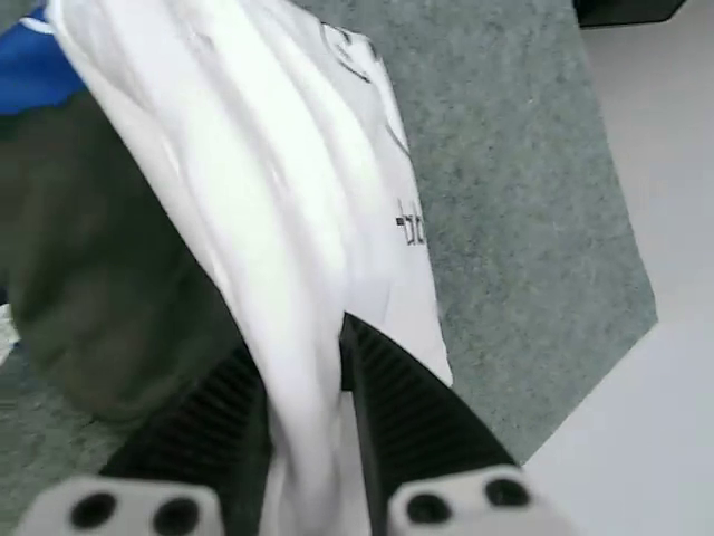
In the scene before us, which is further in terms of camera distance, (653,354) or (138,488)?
(653,354)

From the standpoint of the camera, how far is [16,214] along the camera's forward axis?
0.20m

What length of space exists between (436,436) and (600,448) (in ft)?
1.53

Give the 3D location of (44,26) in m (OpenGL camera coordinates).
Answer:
(-0.114, 0.087, -0.188)

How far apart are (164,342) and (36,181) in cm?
8.4

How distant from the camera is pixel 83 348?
218mm

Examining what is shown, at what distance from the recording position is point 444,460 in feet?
0.28

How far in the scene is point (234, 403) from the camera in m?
0.10

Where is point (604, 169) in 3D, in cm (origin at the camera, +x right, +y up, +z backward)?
(21.2, 7.8, -42.7)

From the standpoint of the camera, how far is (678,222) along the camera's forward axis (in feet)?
1.97

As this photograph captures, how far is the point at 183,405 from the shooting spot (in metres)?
0.10

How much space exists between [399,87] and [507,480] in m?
0.27

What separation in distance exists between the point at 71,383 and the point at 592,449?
452mm

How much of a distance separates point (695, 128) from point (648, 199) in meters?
0.14

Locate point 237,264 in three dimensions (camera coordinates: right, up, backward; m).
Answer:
(-0.027, -0.001, -0.119)

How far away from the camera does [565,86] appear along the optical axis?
0.38 metres

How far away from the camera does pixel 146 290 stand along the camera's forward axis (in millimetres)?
225

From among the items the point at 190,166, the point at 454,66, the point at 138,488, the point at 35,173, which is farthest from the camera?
the point at 454,66

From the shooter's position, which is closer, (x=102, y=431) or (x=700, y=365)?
(x=102, y=431)

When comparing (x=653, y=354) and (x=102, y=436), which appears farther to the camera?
(x=653, y=354)

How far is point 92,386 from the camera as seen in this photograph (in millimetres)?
224

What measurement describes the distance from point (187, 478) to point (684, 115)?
0.82 m

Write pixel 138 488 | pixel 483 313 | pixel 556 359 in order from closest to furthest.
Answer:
pixel 138 488 → pixel 483 313 → pixel 556 359
